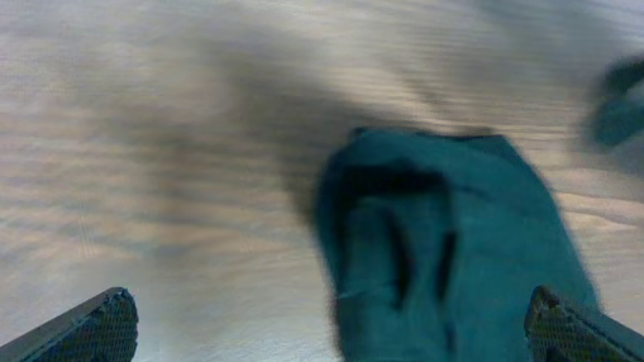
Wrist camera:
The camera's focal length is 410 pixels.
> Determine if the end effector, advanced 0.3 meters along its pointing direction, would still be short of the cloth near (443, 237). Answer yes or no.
no
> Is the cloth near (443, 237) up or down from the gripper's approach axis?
down
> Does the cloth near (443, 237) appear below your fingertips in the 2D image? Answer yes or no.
no
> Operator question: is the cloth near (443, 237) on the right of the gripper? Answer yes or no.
yes
